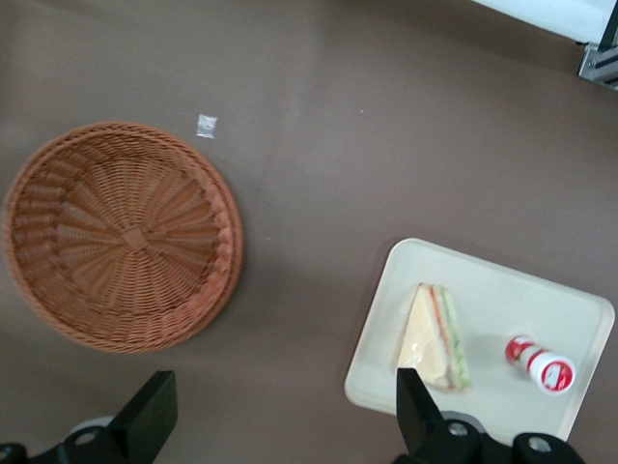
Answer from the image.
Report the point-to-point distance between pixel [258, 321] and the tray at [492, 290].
About 35.8 centimetres.
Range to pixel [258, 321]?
About 55.1 centimetres.
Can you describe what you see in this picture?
An empty round wicker basket and a pale tray holding a triangular sandwich and a small red-and-white bottle-like item sit on a grey-brown surface, with black gripper fingers at the bottom edge.
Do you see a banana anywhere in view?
No, there is no banana in view.
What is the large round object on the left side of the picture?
It is a reddish-brown wicker basket.
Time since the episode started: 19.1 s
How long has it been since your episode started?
It has been 19.1 s since the episode started.
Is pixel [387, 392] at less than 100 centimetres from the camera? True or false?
True.
